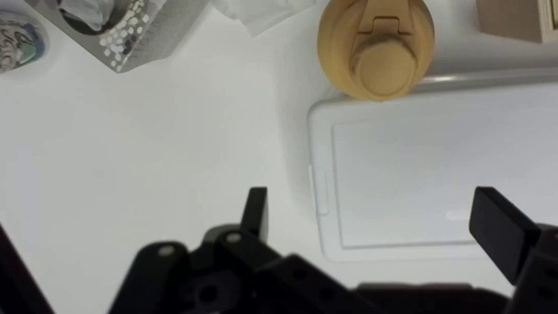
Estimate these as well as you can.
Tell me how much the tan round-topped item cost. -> The photo can't show what it cost, so I can't tell.
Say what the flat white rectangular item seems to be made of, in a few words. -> Smooth white plastic
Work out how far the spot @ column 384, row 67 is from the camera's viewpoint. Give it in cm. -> roughly 23.5 cm
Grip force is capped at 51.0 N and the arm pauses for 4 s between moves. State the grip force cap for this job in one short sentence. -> The grip force is capped at 51.0 N.
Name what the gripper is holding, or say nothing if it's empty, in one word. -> Nothing
